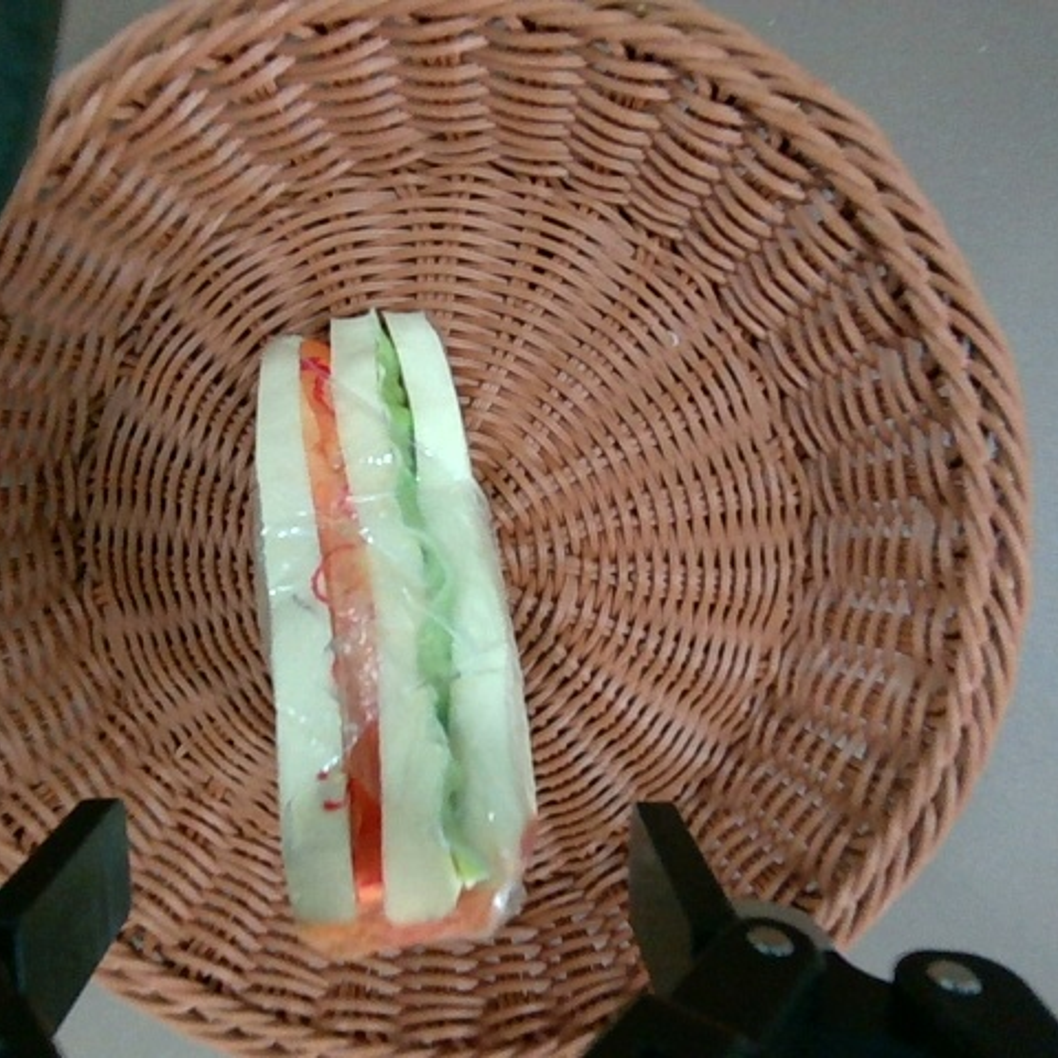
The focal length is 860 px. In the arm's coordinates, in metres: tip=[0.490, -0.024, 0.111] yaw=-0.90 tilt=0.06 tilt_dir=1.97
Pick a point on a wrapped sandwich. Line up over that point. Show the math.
Wrapped sandwich: pixel (386, 686)
Spot straight below the gripper: (385, 814)
Error right in the image: about 0.001 m
Error up in the image: about 0.024 m
Image right, in the arm's axes = (cos(yaw), sin(yaw)) = (cos(-0.90), sin(-0.90)) = (0.622, -0.783)
Image up, in the arm's axes = (-sin(yaw), cos(yaw)) = (0.783, 0.622)
Move = error right * image right + error up * image up = 0.001 * (0.622, -0.783) + 0.024 * (0.783, 0.622) = (0.019, 0.014) m
Target = tip + move = (0.490, -0.024) + (0.019, 0.014) = (0.509, -0.010) m
Length of the move = sqrt(0.019^2 + 0.014^2) = 0.024 m
Already lined up (within 0.02 m)? 0.024 >= 0.02, so no
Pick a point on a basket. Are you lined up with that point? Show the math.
Basket: pixel (794, 441)
Spot straight below the gripper: (385, 814)
Error right in the image: about 0.107 m
Error up in the image: about 0.066 m
Image right, in the arm's axes = (cos(yaw), sin(yaw)) = (cos(-0.90), sin(-0.90)) = (0.622, -0.783)
Image up, in the arm's axes = (-sin(yaw), cos(yaw)) = (0.783, 0.622)
Move = error right * image right + error up * image up = 0.107 * (0.622, -0.783) + 0.066 * (0.783, 0.622) = (0.118, -0.043) m
Target = tip + move = (0.490, -0.024) + (0.118, -0.043) = (0.608, -0.067) m
Length of the move = sqrt(0.118^2 + (-0.043)^2) = 0.126 m
Lined up (within 0.02 m)? 0.126 >= 0.02, so no
